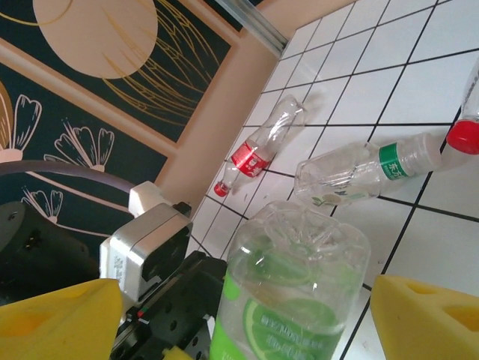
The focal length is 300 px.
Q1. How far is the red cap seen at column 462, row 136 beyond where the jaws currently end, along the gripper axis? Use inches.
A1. 7.3 inches

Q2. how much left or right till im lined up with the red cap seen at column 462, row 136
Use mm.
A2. 197 millimeters right

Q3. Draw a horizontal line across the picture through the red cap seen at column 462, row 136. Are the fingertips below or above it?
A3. below

